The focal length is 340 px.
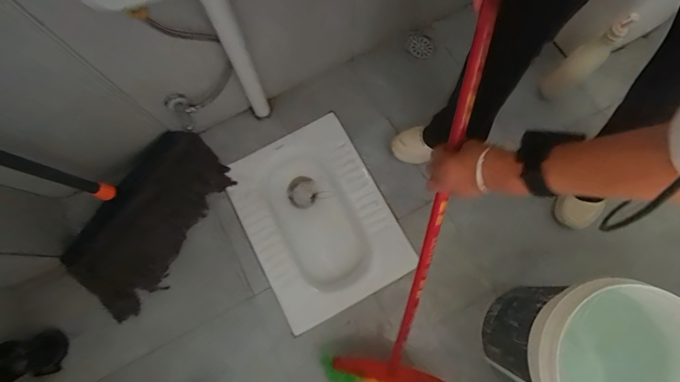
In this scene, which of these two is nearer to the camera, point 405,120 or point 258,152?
point 258,152

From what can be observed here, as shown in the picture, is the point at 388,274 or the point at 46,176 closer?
the point at 46,176

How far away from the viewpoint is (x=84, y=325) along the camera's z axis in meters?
0.926

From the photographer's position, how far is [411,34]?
3.551 feet

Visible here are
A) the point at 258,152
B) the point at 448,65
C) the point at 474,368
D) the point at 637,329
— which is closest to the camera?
the point at 637,329

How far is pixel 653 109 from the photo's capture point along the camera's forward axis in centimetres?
60.9

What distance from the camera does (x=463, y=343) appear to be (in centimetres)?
91.9

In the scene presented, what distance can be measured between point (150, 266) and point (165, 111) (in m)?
0.420

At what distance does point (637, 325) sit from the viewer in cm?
76.2

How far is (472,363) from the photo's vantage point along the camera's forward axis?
0.904 metres

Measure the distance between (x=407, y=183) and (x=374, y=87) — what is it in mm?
325

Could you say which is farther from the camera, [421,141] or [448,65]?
[448,65]

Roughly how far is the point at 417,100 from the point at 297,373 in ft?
3.023

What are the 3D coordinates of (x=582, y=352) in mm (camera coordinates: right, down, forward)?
(566, 377, 802)

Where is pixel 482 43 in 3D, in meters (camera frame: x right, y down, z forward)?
(0.184, -0.191, 0.444)

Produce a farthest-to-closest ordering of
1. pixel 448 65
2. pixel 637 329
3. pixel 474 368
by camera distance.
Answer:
1. pixel 448 65
2. pixel 474 368
3. pixel 637 329

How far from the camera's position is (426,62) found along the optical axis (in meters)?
1.141

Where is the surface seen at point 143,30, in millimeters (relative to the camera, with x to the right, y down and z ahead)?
(-350, -286, 613)

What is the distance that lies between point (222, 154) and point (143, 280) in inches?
17.80

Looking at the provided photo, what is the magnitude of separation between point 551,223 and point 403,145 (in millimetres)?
478

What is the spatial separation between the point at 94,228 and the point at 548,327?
1.133 meters

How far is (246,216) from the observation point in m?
0.997

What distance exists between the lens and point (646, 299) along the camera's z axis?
30.60 inches
